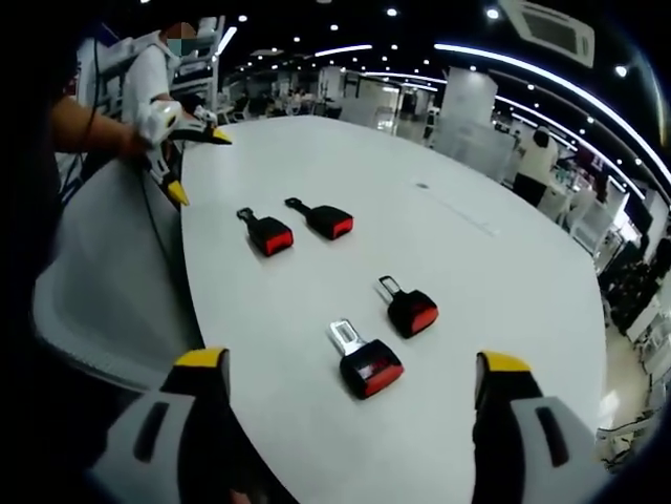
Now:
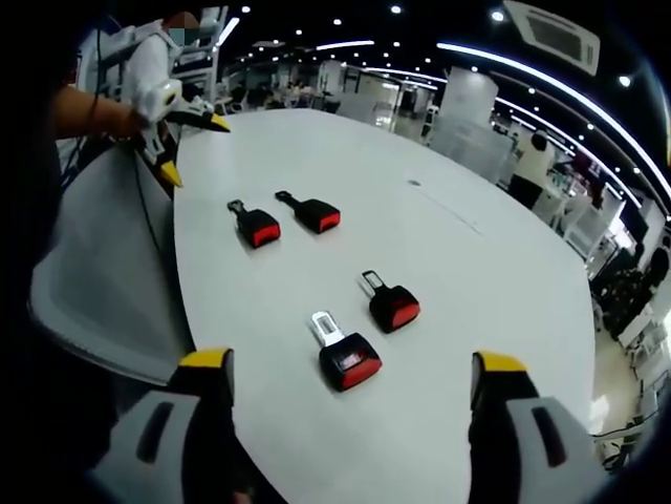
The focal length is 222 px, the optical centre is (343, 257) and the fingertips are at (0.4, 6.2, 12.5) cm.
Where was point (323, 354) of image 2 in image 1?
[344, 363]
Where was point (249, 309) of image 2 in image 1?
[263, 318]
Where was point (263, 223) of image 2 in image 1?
[275, 230]
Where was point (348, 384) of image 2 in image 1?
[370, 392]
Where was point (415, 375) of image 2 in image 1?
[436, 379]
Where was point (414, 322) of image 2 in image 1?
[433, 326]
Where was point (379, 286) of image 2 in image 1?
[396, 291]
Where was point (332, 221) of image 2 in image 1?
[346, 226]
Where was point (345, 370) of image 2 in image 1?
[368, 378]
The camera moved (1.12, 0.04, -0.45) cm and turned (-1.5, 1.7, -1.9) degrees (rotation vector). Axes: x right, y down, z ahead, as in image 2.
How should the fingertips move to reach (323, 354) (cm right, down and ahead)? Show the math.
Same point in image 1: (344, 363)
Lens distortion: too large to triangulate
Depth by eye ≈ 19.9 cm
Right of the camera ≈ -2.0 cm
Down from the camera ≈ 9.4 cm
Offset = (right, down, depth) - fingertips = (-2.0, 9.4, 19.9) - (0.4, 6.2, 12.5) = (-2.4, 3.2, 7.4) cm
Is that point where the fingertips would close? no
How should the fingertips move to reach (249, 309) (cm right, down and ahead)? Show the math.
Same point in image 1: (263, 318)
Lens distortion: small
Corrected for the turn = (263, 318) rotated by (1.5, -1.7, 1.9) degrees = (254, 310)
Parallax in x = 254 - 249 = 5 px, too small to triangulate
Depth by eye ≈ 23.8 cm
Right of the camera ≈ -11.1 cm
Down from the camera ≈ 6.1 cm
Offset = (right, down, depth) - fingertips = (-11.1, 6.1, 23.8) - (0.4, 6.2, 12.5) = (-11.5, -0.1, 11.3) cm
Is that point where the fingertips would close? no
